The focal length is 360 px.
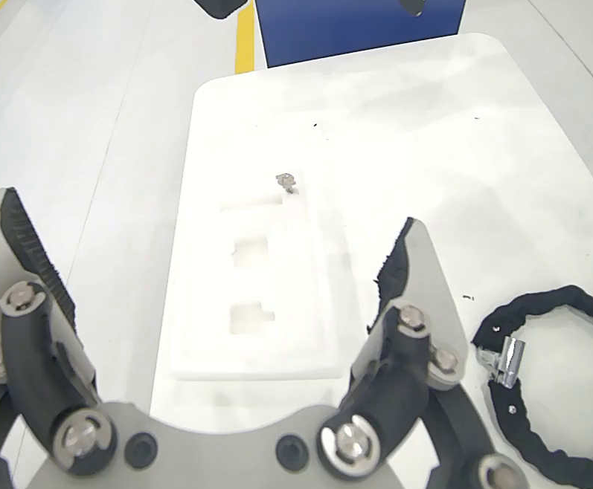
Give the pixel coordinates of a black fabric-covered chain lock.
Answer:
[581,383]

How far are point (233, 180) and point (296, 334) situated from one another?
253 mm

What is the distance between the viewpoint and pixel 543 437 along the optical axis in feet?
1.32

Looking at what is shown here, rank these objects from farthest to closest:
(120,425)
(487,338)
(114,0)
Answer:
(114,0) > (487,338) > (120,425)

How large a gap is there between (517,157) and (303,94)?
0.36m

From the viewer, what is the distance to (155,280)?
117.5cm

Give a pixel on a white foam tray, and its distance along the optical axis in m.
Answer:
(315, 279), 0.457 m

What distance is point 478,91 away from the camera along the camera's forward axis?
2.081ft

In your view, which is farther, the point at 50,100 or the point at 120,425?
the point at 50,100

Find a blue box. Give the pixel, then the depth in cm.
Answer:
(359,10), 69.4 cm

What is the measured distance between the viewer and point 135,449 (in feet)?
0.20

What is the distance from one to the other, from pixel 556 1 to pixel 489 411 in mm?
2086

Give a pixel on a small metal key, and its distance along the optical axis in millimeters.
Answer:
(286, 183), 534 millimeters

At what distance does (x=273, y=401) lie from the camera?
427 millimetres

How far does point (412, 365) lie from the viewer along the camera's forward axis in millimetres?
84

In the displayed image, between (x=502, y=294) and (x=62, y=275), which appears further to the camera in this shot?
(x=62, y=275)

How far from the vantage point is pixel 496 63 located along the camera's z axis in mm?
663

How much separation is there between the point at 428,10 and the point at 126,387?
1.22 metres

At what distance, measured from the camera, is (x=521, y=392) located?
40.4 centimetres

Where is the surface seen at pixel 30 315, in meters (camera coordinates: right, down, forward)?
(-0.058, 0.017, 0.070)

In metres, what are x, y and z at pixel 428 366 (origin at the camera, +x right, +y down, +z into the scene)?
(0.029, 0.027, 0.089)
